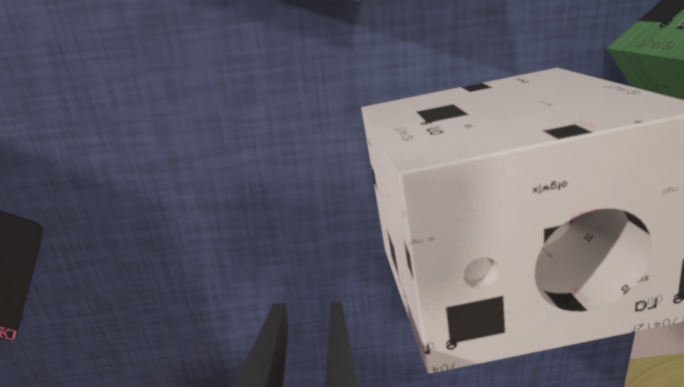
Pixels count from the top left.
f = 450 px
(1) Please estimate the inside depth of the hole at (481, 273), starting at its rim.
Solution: 4 mm
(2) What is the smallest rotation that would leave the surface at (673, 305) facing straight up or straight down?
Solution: 0°
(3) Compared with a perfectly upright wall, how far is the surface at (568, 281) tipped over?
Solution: 0°
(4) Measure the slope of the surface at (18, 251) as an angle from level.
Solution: 0°
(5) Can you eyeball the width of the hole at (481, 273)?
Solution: 8 mm
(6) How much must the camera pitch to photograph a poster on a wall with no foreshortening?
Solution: 67°
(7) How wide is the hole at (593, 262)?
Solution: 28 mm
